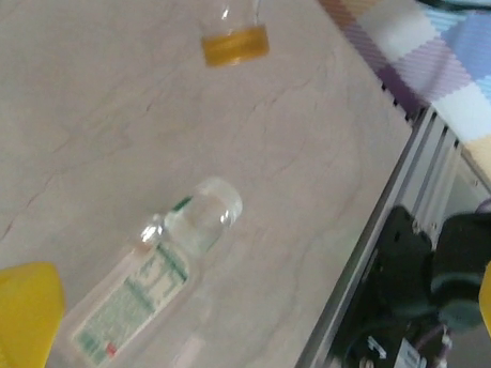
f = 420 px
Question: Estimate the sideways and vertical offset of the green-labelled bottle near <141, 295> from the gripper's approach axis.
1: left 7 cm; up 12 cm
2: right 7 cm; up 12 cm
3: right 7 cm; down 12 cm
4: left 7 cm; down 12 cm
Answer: 4

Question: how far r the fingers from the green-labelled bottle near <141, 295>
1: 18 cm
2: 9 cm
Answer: 1

